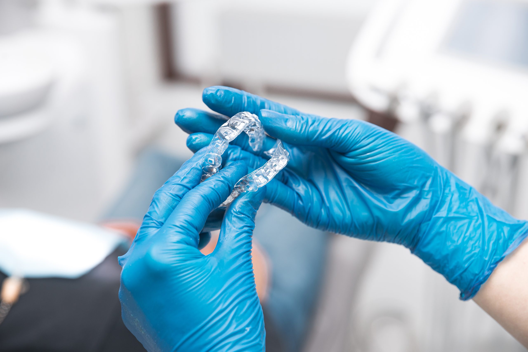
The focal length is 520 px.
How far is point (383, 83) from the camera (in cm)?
36.5
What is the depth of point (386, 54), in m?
0.373
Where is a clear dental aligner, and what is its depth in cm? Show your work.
Location: (261, 174)
Opposite edges: (220, 207), (287, 150)
Size in pixels = √((287 − 220)² + (207 − 150)²) = 88 px
Physical size ≈ 4.8 cm
Depth = focal length × physical size / size in pixels = 520 × 4.8 / 88 = 28.4 cm
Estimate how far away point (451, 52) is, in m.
0.364
